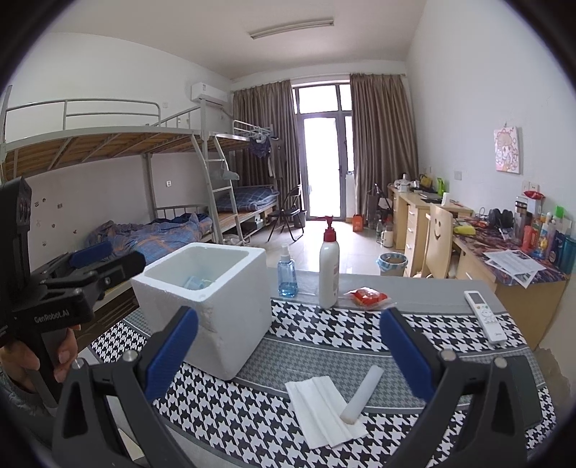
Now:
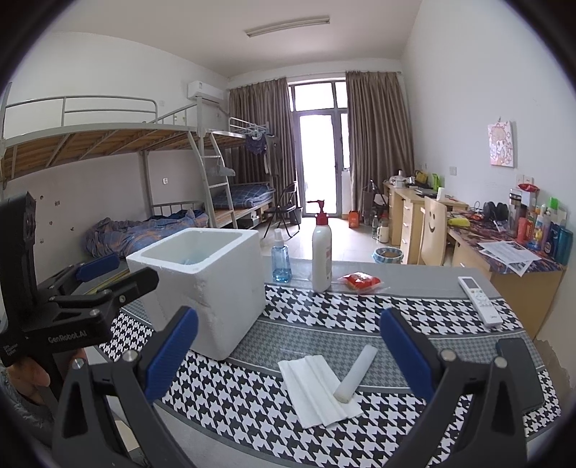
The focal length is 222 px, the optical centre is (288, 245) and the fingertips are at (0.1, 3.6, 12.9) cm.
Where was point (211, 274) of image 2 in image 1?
[218, 300]
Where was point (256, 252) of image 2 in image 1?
[263, 270]
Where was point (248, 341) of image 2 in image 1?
[255, 360]
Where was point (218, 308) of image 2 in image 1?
[224, 333]
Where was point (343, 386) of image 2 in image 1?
[349, 408]
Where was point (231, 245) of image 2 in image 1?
[237, 267]
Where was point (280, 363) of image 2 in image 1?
[287, 384]
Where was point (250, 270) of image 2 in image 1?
[256, 290]
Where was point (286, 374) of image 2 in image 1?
[293, 395]
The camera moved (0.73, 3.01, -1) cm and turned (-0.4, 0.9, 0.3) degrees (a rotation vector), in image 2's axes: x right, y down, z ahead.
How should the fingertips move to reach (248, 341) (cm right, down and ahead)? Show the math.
Match in image 1: (255, 360)
Lens distortion: too large to triangulate
Estimated depth ≈ 34.9 cm
Right of the camera ≈ -6.8 cm
Down from the camera ≈ 16.3 cm
From the fingertips = (right, down, depth) - fingertips = (-6.8, 16.3, 34.9) - (0.1, 3.6, 12.9) = (-6.9, 12.7, 22.0) cm
Between the fingers? no
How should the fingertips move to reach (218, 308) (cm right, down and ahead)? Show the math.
Match in image 1: (224, 333)
Lens distortion: too large to triangulate
Estimated depth ≈ 28.4 cm
Right of the camera ≈ -9.6 cm
Down from the camera ≈ 8.7 cm
From the fingertips = (right, down, depth) - fingertips = (-9.6, 8.7, 28.4) - (0.1, 3.6, 12.9) = (-9.7, 5.1, 15.5) cm
Between the fingers? no
